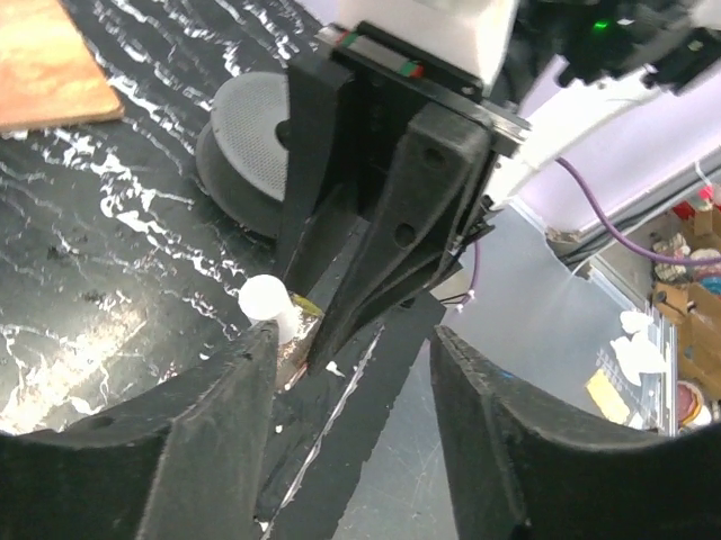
[request] What's the distance to the surface at column 124, row 385 from the camera position? Use a full sentence.
[reply] From the look of it, the surface at column 124, row 385 is 40.7 cm from the camera.
[request] Find the distance between the surface at column 558, row 368 and the camera. Use a full sentence.
[reply] Measured from the camera, the surface at column 558, row 368 is 71.5 cm away.
[request] Tell me the distance between the camera and the surface at column 718, row 314. Use a full sentence.
[reply] The surface at column 718, row 314 appears at a camera distance of 255.9 cm.
[request] Measure the surface at column 558, row 368 to the surface at column 124, row 385, straight line. Use a full sentence.
[reply] The segment joining the surface at column 558, row 368 and the surface at column 124, row 385 has a length of 58.1 cm.
[request] How far does the camera sit from the surface at column 316, row 179? Use a full sentence.
[reply] From the lens, the surface at column 316, row 179 is about 18.1 cm away.
[request] Depth reading at the surface at column 53, row 291? Use a full sentence.
[reply] Seen from the camera, the surface at column 53, row 291 lies at a depth of 41.2 cm.
